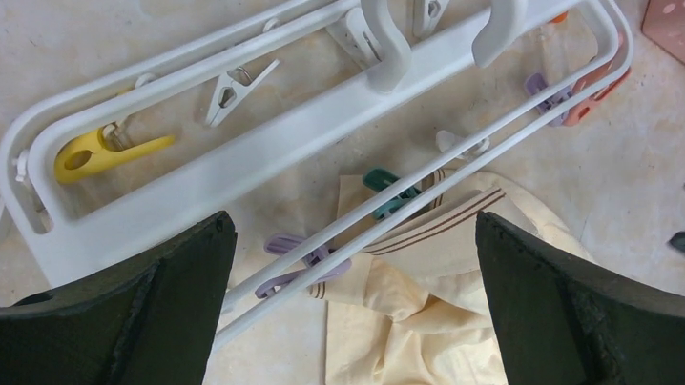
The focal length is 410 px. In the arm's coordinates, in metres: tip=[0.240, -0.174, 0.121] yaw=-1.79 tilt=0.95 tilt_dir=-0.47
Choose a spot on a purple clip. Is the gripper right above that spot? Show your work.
Purple clip: at (281, 240)
Spot straight below the gripper: (294, 207)
Gap right in the image ~ -0.012 m
Gap up in the image ~ -0.017 m
Image right, in the arm's axes = (cos(yaw), sin(yaw)) = (cos(-1.79), sin(-1.79)) = (-0.217, -0.976)
Image up, in the arm's axes = (-sin(yaw), cos(yaw)) = (0.976, -0.217)
Move = gap right * image right + gap up * image up = -0.012 * (-0.217, -0.976) + (-0.017) * (0.976, -0.217) = (-0.014, 0.015) m
New position = tip + move = (0.240, -0.174) + (-0.014, 0.015) = (0.226, -0.159) m
Length of the move = sqrt((-0.014)**2 + 0.015**2) = 0.021 m
Lined up (within 0.02 m)? 0.021 >= 0.02, so no
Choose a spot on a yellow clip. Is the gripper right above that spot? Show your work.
Yellow clip: at (88, 157)
Spot straight below the gripper: (294, 207)
Gap right in the image ~ -0.107 m
Gap up in the image ~ 0.026 m
Image right, in the arm's axes = (cos(yaw), sin(yaw)) = (cos(-1.79), sin(-1.79)) = (-0.217, -0.976)
Image up, in the arm's axes = (-sin(yaw), cos(yaw)) = (0.976, -0.217)
Move = gap right * image right + gap up * image up = -0.107 * (-0.217, -0.976) + 0.026 * (0.976, -0.217) = (0.049, 0.099) m
New position = tip + move = (0.240, -0.174) + (0.049, 0.099) = (0.289, -0.075) m
Length of the move = sqrt(0.049**2 + 0.099**2) = 0.110 m
Lined up (within 0.02 m)? 0.110 >= 0.02, so no
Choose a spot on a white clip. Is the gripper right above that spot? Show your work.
White clip: at (231, 91)
Spot straight below the gripper: (294, 207)
Gap right in the image ~ -0.039 m
Gap up in the image ~ 0.066 m
Image right, in the arm's axes = (cos(yaw), sin(yaw)) = (cos(-1.79), sin(-1.79)) = (-0.217, -0.976)
Image up, in the arm's axes = (-sin(yaw), cos(yaw)) = (0.976, -0.217)
Move = gap right * image right + gap up * image up = -0.039 * (-0.217, -0.976) + 0.066 * (0.976, -0.217) = (0.073, 0.024) m
New position = tip + move = (0.240, -0.174) + (0.073, 0.024) = (0.313, -0.150) m
Length of the move = sqrt(0.073**2 + 0.024**2) = 0.077 m
Lined up (within 0.02 m)? 0.077 >= 0.02, so no
